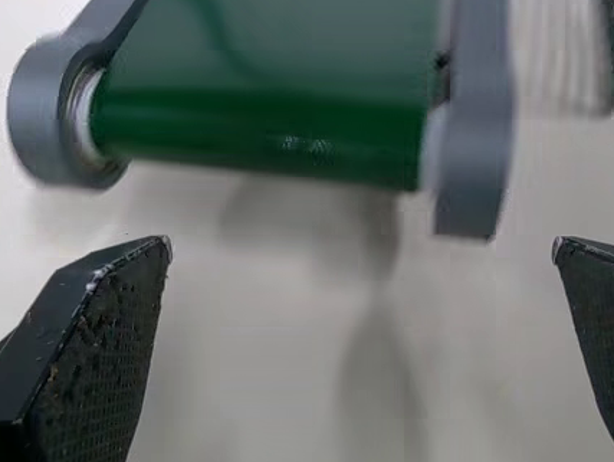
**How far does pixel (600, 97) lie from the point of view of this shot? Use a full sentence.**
The z-distance from the camera to pixel (600, 97) is 22.4 centimeters.

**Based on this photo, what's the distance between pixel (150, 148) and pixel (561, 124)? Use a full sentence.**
Pixel (561, 124) lies at a distance from pixel (150, 148) of about 16.0 centimeters.

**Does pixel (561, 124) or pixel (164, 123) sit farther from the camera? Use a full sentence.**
Of pixel (561, 124) and pixel (164, 123), the more distant from the viewpoint is pixel (561, 124).

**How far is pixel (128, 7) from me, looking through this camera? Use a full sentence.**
Pixel (128, 7) appears at a camera distance of 14.4 centimeters.

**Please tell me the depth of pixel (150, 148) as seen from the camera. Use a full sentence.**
The estimated depth of pixel (150, 148) from the camera is 12.8 centimeters.

